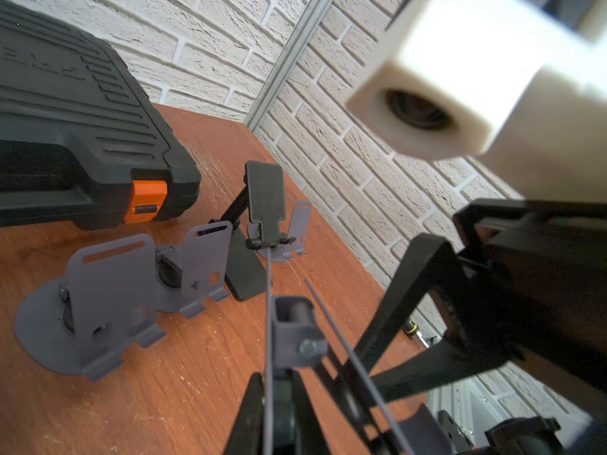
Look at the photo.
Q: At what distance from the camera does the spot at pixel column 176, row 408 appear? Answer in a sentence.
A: Looking through the camera, the spot at pixel column 176, row 408 is about 0.201 metres away.
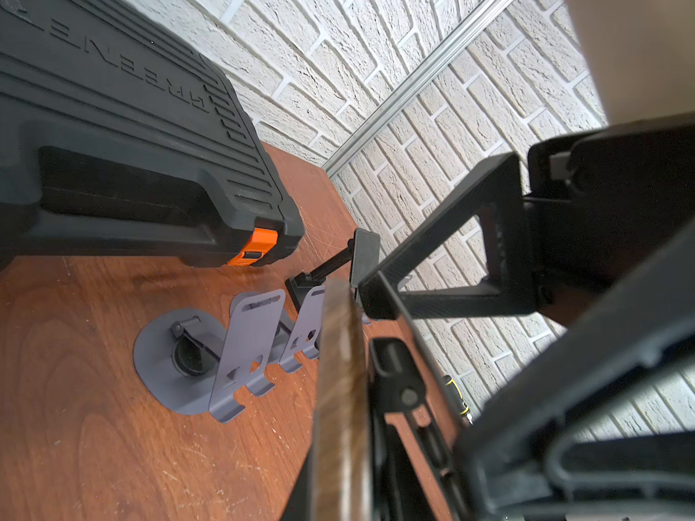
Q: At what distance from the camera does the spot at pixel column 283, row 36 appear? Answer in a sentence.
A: Looking through the camera, the spot at pixel column 283, row 36 is about 0.484 metres away.
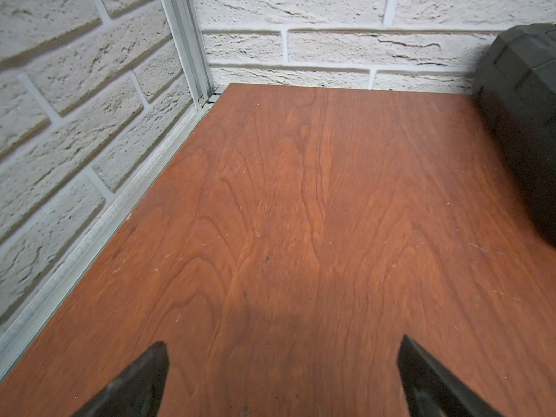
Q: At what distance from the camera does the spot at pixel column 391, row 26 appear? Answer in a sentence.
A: Looking through the camera, the spot at pixel column 391, row 26 is about 0.339 metres away.
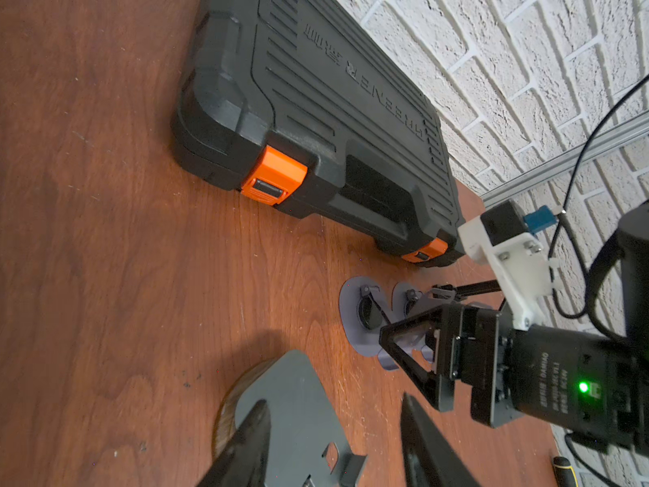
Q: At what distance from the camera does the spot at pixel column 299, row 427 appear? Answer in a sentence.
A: Looking through the camera, the spot at pixel column 299, row 427 is about 0.187 metres away.
